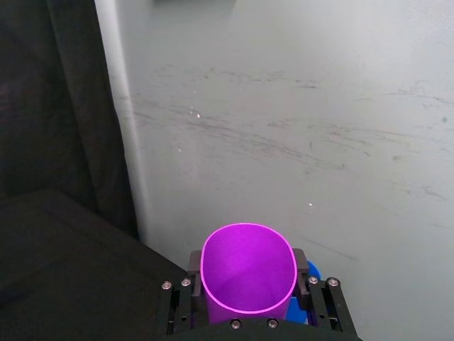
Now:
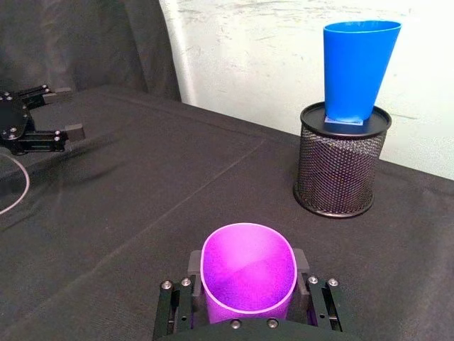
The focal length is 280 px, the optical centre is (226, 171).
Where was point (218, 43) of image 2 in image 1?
[171, 150]
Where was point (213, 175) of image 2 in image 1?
out of view
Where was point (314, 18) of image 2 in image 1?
[259, 150]
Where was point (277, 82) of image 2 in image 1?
[226, 197]
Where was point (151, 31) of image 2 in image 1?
[102, 134]
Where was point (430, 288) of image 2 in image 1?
out of view
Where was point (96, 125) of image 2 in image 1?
[12, 262]
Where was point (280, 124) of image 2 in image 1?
hidden
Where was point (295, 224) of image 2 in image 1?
out of view
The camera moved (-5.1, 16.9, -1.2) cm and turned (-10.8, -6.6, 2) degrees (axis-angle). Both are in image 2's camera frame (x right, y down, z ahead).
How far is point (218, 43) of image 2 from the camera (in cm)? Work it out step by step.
Same point in image 1: (171, 150)
Lens distortion: small
Without the rotation = (171, 150) rotated by (10.8, 6.6, -2) degrees = (201, 98)
Disparity in y = 98 − 43 = 55 px
Pixels from centre = 98 − 171 = -73 px
Depth = (focal length × move down − pixels from centre × move ahead) / disparity = (280 × 16.9 − (-73) × (-1.2)) / 55 = (4732 − 87.6) / 55 = 4644.4 / 55 = 84.4 cm
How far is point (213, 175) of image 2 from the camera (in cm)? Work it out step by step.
Same point in image 1: out of view, so can't triangulate
Depth ≈ 38.4 cm
